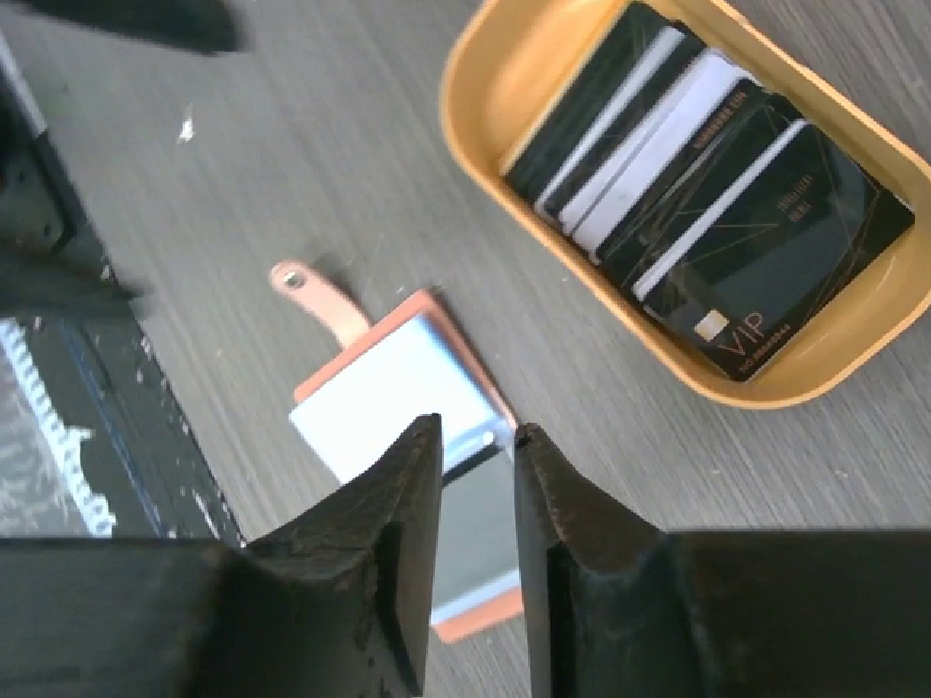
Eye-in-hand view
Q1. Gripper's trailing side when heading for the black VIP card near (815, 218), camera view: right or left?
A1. Left

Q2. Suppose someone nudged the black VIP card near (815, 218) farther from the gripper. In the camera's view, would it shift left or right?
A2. Right

